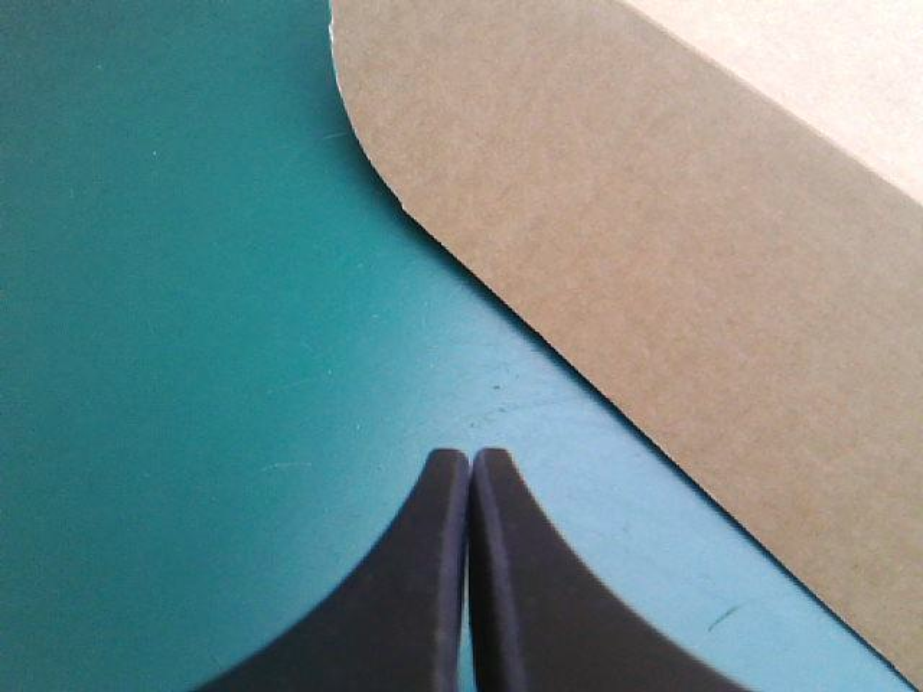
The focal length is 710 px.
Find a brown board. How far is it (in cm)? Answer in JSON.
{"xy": [697, 241], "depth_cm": 21.7}
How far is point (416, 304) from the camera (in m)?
0.259
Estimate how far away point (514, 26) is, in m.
0.236
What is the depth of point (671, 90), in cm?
21.5
